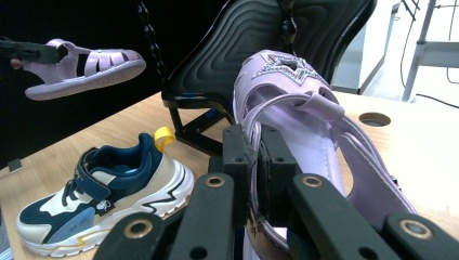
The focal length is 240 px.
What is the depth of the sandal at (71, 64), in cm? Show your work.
Real span ≈ 14.7 cm
Endpoints: (34, 73), (133, 51)
Span in pixels = sqrt((133 - 34)^2 + (73 - 51)^2) = 101 px
Depth = focal length * real span / span in pixels = 240 * 14.7 / 101 = 34.9 cm
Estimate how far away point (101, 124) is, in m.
0.588
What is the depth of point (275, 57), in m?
0.157
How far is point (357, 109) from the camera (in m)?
0.452
